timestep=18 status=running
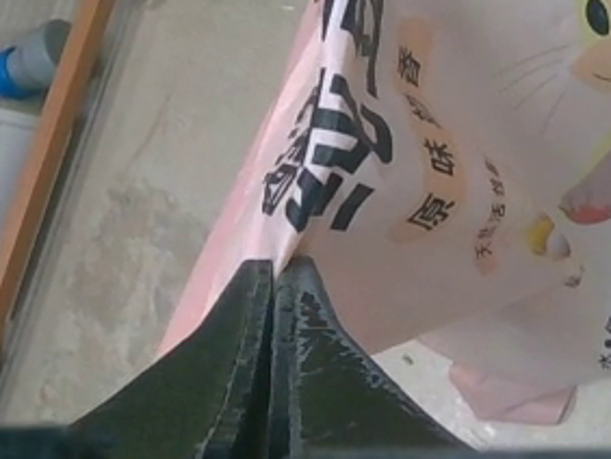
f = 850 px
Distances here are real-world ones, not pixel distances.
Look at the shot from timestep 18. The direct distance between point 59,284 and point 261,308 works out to 336 millimetres.
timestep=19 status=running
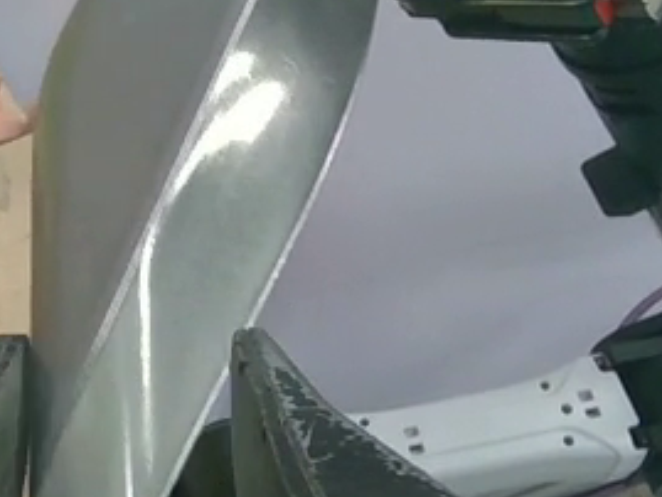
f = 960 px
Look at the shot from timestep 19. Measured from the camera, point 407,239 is 822 millimetres away.
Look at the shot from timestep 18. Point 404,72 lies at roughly 156 millimetres from the camera.
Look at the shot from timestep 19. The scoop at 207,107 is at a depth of 138 millimetres.
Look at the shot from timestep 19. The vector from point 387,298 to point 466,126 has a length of 167 millimetres.
